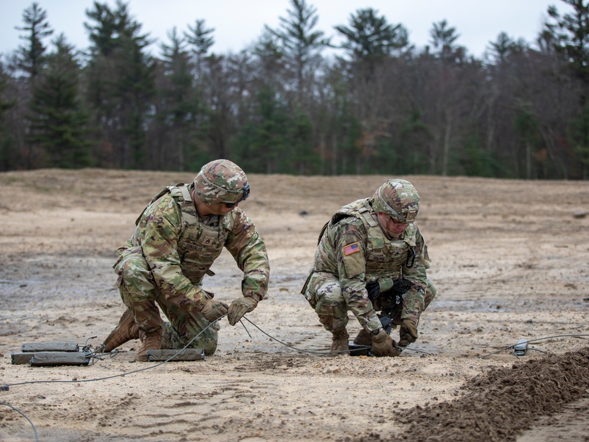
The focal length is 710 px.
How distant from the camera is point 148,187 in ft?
77.1

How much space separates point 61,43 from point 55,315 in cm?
4467

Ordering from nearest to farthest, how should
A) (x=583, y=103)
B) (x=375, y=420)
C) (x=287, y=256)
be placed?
(x=375, y=420) < (x=287, y=256) < (x=583, y=103)

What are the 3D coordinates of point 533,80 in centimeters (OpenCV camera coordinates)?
(1563, -918, 4638)

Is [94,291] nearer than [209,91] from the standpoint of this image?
Yes

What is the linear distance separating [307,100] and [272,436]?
1690 inches

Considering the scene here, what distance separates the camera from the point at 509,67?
51884 millimetres

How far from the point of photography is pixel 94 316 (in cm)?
789

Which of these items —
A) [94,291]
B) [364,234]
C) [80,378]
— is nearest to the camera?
[80,378]

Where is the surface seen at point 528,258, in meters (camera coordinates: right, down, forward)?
(3.94, 0.64, 11.96)

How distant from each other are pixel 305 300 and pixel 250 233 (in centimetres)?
302

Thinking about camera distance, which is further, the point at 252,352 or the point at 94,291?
the point at 94,291

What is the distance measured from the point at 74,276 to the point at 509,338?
691 centimetres

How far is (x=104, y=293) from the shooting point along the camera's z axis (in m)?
9.43

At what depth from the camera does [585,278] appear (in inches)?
384

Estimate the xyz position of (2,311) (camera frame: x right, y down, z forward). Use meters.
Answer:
(-3.35, 1.04, 8.14)

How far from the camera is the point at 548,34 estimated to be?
43.0m

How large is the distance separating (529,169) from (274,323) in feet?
123

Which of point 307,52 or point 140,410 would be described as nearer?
point 140,410

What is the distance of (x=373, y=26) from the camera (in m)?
51.0

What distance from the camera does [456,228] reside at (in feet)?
54.6

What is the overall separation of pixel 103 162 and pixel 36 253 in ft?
101

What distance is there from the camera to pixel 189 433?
12.8ft
